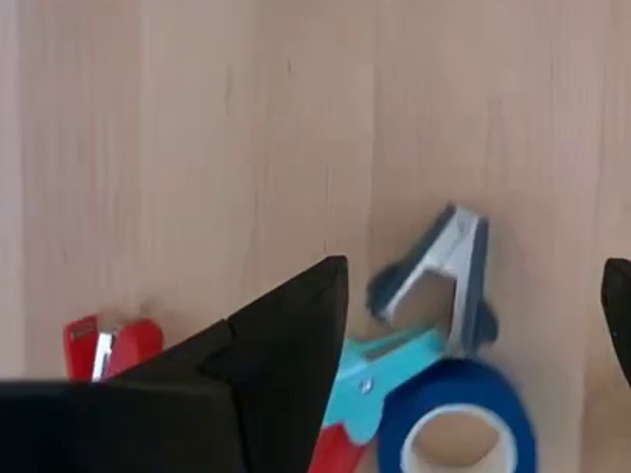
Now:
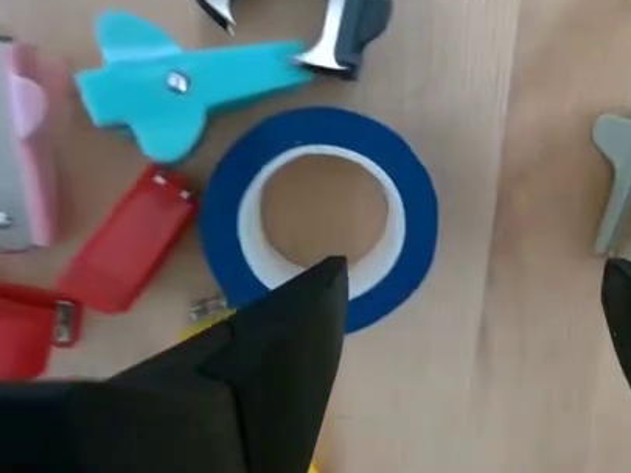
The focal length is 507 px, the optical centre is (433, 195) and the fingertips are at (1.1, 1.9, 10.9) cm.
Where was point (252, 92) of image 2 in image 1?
[409, 377]
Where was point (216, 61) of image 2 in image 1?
[388, 363]
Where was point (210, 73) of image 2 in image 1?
[384, 373]
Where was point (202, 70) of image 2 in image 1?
[380, 373]
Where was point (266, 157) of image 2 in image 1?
[416, 417]
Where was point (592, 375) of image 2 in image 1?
out of view
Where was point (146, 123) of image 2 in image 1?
[351, 420]
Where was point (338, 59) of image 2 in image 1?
[464, 354]
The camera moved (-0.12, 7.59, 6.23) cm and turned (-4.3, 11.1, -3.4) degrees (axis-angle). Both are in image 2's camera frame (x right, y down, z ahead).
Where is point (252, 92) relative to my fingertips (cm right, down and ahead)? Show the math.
In image 1: (409, 377)
Lens distortion: small
With the camera's turn undone = (409, 377) rotated by (4.3, -11.1, 3.4) degrees = (300, 335)
Disparity in y = 335 − 92 = 243 px
Pixels from centre = 335 − 195 = 140 px
Depth = (focal length × move down − pixels from centre × move ahead) ÷ disparity = (507 × 7.59 − 140 × 6.23) ÷ 243 = (3848.13 − 872.2) ÷ 243 = 2975.93 ÷ 243 = 12.2 cm
Right of the camera = (x − centre x) × depth ÷ focal length = (252 − 433) × 12.2 ÷ 507 = -4.4 cm
Down from the camera = (y − centre y) × depth ÷ focal length = (92 − 195) × 12.2 ÷ 507 = -2.5 cm
From the fingertips = (right, down, depth) − fingertips = (-4.4, -2.5, 12.2) − (1.1, 1.9, 10.9) = (-5.5, -4.4, 1.3) cm
If I closed now, would that point be between the fingertips? no
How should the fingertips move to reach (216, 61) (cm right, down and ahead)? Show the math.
In image 1: (388, 363)
Lens distortion: small
With the camera's turn undone = (388, 363) rotated by (4.3, -11.1, 3.4) degrees = (279, 321)
Disparity in y = 321 − 61 = 260 px
Pixels from centre = 321 − 195 = 126 px
Depth = (focal length × move down − pixels from centre × move ahead) ÷ disparity = (507 × 7.59 − 126 × 6.23) ÷ 260 = (3848.13 − 784.98) ÷ 260 = 3063.15 ÷ 260 = 11.8 cm
Right of the camera = (x − centre x) × depth ÷ focal length = (216 − 433) × 11.8 ÷ 507 = -5.1 cm
Down from the camera = (y − centre y) × depth ÷ focal length = (61 − 195) × 11.8 ÷ 507 = -3.1 cm
From the fingertips = (right, down, depth) − fingertips = (-5.1, -3.1, 11.8) − (1.1, 1.9, 10.9) = (-6.2, -5.0, 0.9) cm
If I closed now, would that point be between the fingertips? no
